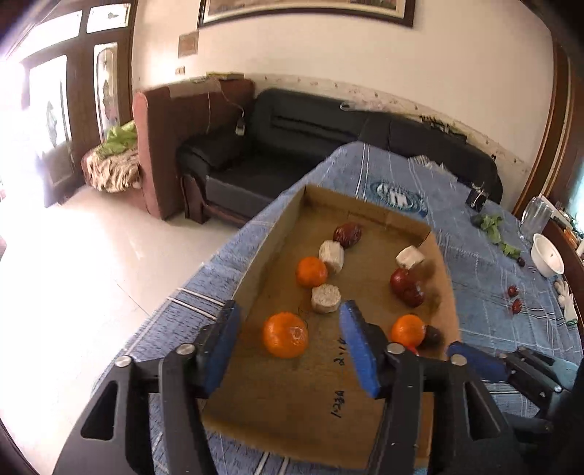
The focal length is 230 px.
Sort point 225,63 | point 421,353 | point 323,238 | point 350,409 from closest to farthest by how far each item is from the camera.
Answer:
point 350,409 → point 421,353 → point 323,238 → point 225,63

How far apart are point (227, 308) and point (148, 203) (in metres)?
1.63

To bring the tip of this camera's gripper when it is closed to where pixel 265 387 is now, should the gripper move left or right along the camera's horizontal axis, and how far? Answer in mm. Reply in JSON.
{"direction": "left", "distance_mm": 19}

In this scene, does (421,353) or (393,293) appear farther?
(393,293)

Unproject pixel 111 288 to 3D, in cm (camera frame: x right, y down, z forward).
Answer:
(-105.5, 24.7, 99.8)

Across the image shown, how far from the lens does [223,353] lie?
0.09 m

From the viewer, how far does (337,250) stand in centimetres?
23.5

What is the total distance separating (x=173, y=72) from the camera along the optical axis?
166.9 cm

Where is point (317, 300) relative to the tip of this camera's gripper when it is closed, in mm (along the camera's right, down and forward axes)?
(24, 14, 67)

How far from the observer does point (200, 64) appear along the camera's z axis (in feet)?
5.04

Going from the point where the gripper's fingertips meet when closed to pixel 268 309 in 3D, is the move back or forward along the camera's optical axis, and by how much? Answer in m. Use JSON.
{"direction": "forward", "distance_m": 0.070}

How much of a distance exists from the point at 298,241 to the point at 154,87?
132.4cm

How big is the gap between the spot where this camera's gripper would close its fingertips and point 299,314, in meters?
0.08

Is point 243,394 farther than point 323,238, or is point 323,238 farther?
point 323,238

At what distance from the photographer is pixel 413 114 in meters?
1.17

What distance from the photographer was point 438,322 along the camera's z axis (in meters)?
0.20

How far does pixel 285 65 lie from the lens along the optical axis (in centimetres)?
134.5

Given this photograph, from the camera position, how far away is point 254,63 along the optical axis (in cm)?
140.5

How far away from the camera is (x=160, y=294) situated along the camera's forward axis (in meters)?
1.03

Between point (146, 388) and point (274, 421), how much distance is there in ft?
0.36

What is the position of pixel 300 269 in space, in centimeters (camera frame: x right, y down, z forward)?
(0.9, 2.2, 21.4)

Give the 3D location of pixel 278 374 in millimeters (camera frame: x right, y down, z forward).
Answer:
(-10, 101, 157)

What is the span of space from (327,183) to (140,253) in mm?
1320

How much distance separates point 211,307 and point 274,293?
0.204ft

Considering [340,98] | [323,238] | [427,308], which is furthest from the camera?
[340,98]

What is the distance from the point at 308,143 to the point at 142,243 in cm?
129.2

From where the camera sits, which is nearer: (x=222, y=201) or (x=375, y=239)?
(x=375, y=239)
